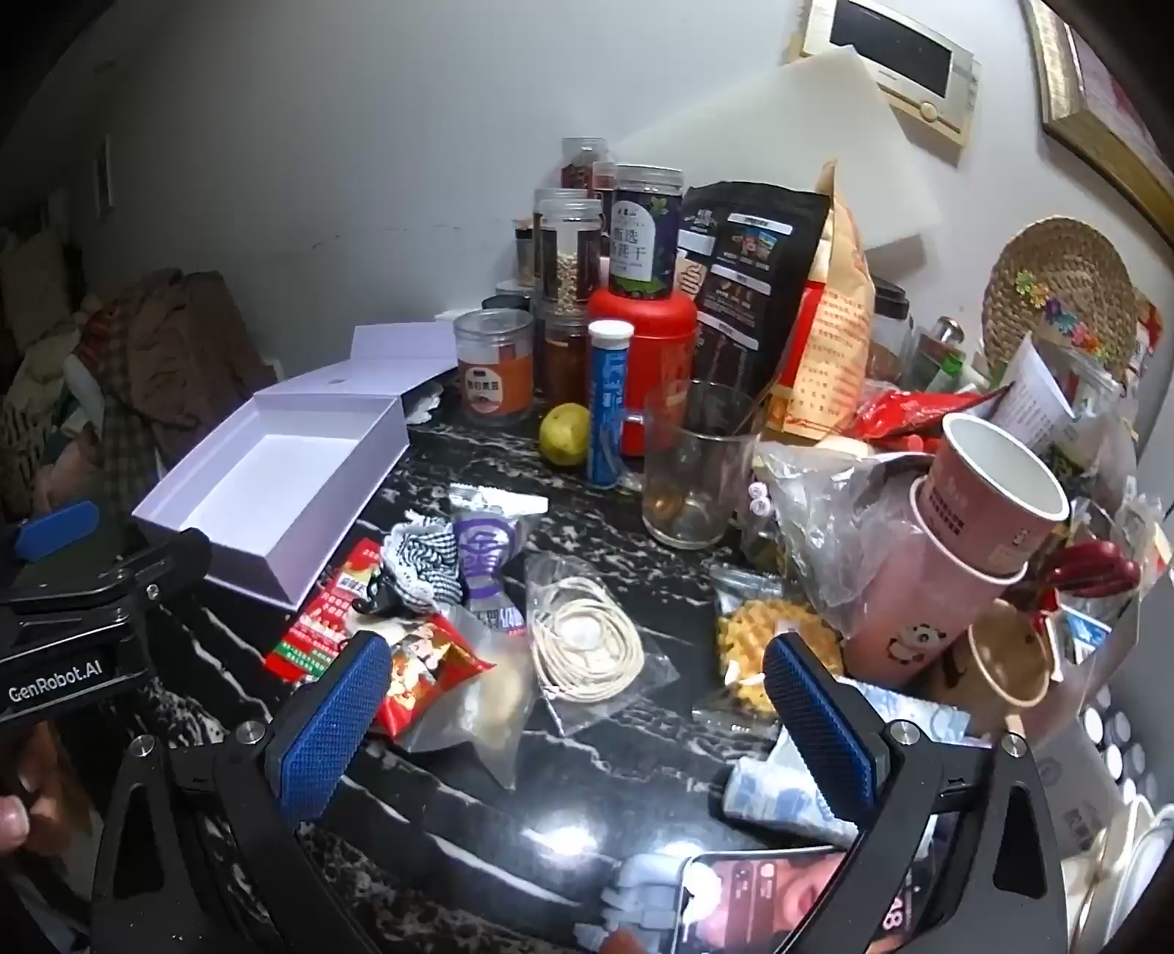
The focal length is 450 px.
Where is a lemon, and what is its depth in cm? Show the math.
Position in the image: (564, 432)
Opposite edges: (563, 403), (563, 466)
Span in pixels = 466 - 403 = 63 px
Actual span: about 5.7 cm
Distance from the camera = focal length * actual span / span in pixels = 450 * 5.7 / 63 = 40.7 cm
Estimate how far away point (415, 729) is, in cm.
19.3
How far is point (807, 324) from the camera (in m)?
0.283
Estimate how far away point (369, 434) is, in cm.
37.1
